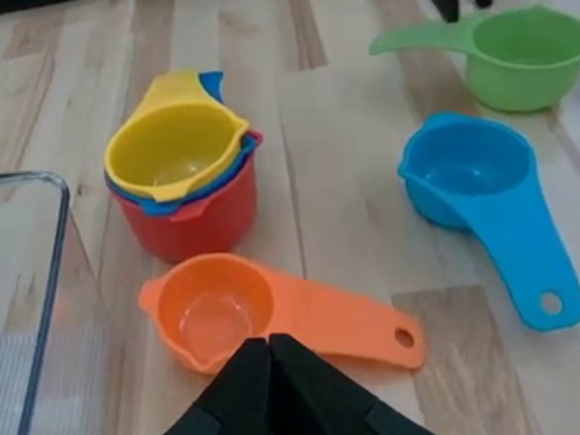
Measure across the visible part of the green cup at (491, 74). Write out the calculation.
Real size ≈ 6.2 cm
Endpoints: (483, 14), (496, 107)
Apparent size = sqrt((496 - 483)^2 + (107 - 14)^2) = 94 px
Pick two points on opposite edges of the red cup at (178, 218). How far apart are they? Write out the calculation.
Real size ≈ 7.0 cm
Endpoints: (134, 233), (255, 195)
Apparent size = sqrt((255 - 134)^2 + (233 - 195)^2) = 127 px
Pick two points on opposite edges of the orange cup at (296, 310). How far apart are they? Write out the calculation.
Real size ≈ 11.7 cm
Endpoints: (149, 315), (394, 308)
Apparent size = sqrt((394 - 149)^2 + (315 - 308)^2) = 245 px
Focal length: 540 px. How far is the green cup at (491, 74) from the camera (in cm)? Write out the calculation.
Distance = focal length * real size / apparent size = 540 * 6.2 / 94 = 35.6 cm
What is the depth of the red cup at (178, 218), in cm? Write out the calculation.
Distance = focal length * real size / apparent size = 540 * 7.0 / 127 = 29.8 cm
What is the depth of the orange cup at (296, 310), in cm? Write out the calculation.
Distance = focal length * real size / apparent size = 540 * 11.7 / 245 = 25.8 cm
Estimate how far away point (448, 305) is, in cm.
26.8
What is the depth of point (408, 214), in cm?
30.9
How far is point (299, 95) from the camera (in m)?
0.40
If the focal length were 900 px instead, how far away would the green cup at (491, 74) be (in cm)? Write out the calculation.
Distance = focal length * real size / apparent size = 900 * 6.2 / 94 = 59.4 cm
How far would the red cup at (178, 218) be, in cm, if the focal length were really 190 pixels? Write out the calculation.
Distance = focal length * real size / apparent size = 190 * 7.0 / 127 = 10.5 cm
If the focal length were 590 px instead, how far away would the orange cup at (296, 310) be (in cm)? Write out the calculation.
Distance = focal length * real size / apparent size = 590 * 11.7 / 245 = 28.2 cm
